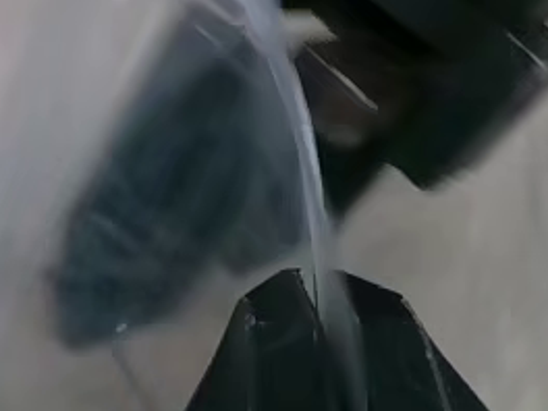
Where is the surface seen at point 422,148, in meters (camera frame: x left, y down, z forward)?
(-0.021, -0.008, 0.119)

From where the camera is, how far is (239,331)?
0.080 meters

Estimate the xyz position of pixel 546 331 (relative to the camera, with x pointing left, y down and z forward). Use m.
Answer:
(-0.065, 0.030, 0.198)

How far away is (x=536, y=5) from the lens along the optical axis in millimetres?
109

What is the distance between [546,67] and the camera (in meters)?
0.119

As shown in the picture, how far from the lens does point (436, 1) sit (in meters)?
0.107

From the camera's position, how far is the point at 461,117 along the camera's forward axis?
11.6cm

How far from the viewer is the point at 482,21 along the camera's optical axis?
0.109 m

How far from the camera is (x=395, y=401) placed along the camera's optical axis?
71 millimetres

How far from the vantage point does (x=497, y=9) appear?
108 mm

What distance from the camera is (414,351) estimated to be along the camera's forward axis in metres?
0.077
